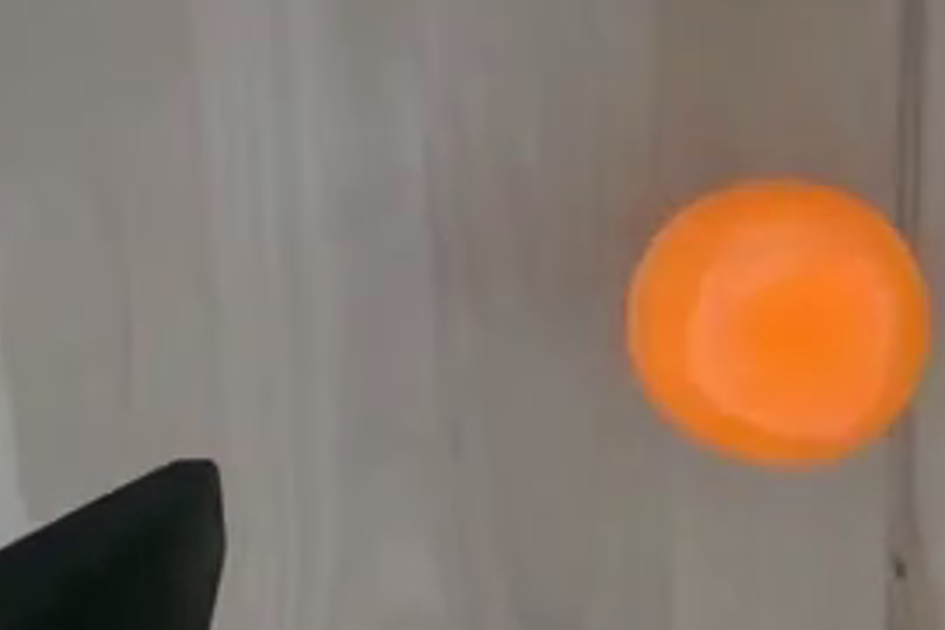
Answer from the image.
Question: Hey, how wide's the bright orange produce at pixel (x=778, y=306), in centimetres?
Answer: ~5.1 cm.

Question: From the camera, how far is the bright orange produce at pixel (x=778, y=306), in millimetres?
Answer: ~189 mm.

